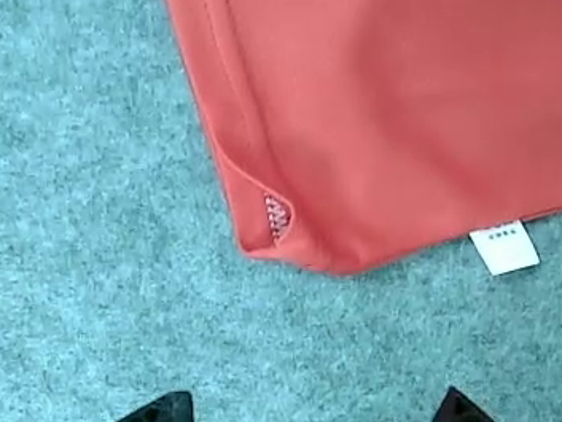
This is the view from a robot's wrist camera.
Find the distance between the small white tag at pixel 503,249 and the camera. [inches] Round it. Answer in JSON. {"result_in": 9}
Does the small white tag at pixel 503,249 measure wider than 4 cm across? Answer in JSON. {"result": false}
